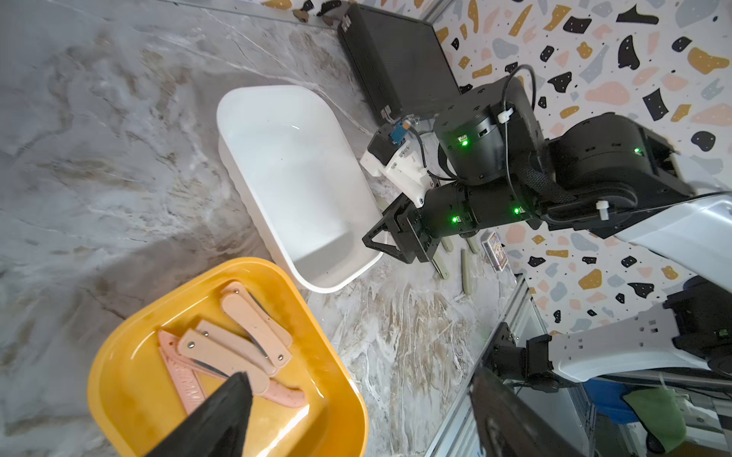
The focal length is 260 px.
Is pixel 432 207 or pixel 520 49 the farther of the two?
pixel 520 49

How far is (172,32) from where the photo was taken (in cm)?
32.0

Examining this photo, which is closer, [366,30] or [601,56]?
[366,30]

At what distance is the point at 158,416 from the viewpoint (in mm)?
235

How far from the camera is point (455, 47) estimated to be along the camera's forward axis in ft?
2.256

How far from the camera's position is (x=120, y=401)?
21.3cm

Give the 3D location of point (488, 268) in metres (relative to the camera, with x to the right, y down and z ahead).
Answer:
(0.325, 0.074, 0.662)

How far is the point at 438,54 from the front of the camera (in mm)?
625

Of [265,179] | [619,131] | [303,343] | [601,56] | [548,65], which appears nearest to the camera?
[619,131]

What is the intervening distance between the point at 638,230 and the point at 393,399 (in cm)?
34.9

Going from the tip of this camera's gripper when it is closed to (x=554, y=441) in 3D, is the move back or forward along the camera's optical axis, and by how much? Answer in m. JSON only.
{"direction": "back", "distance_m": 0.034}

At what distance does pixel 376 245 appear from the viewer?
35.3cm

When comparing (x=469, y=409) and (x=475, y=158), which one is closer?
(x=475, y=158)

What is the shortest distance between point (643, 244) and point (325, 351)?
1.017ft

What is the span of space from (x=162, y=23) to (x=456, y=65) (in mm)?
663

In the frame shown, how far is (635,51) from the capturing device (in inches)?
19.50

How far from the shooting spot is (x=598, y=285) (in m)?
0.657

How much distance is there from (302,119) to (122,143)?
0.211 meters

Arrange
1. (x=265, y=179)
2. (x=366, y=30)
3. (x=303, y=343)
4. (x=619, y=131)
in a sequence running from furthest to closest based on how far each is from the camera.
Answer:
(x=366, y=30) → (x=265, y=179) → (x=303, y=343) → (x=619, y=131)

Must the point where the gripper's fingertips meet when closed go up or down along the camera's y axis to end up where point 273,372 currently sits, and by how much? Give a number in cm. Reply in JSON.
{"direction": "down", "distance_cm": 9.0}

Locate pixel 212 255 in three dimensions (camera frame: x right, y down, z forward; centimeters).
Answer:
(-16.9, 1.8, 29.1)

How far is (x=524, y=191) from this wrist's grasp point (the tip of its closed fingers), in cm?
21.5

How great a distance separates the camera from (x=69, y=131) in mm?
243

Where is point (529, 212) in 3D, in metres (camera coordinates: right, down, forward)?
(0.152, -0.022, 0.233)

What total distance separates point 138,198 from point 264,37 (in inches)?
11.86

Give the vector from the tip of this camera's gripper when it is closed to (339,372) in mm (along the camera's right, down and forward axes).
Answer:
(-25, 90, 190)

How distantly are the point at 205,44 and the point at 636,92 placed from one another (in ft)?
2.545
